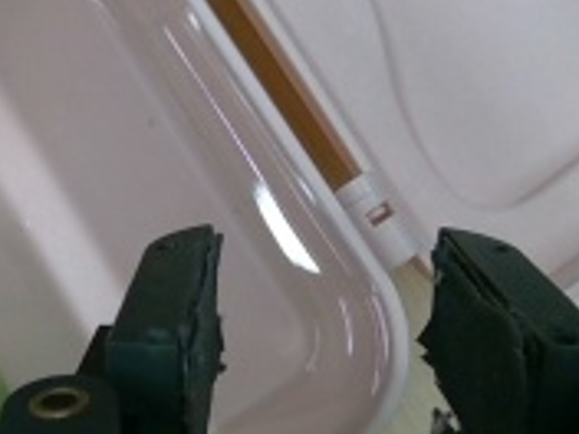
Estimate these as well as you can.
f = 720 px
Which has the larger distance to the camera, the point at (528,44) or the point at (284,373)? the point at (284,373)
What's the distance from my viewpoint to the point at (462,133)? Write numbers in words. one hundred eighty-four millimetres
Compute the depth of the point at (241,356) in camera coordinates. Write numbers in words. two hundred sixty-four millimetres
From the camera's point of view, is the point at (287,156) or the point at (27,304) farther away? the point at (27,304)
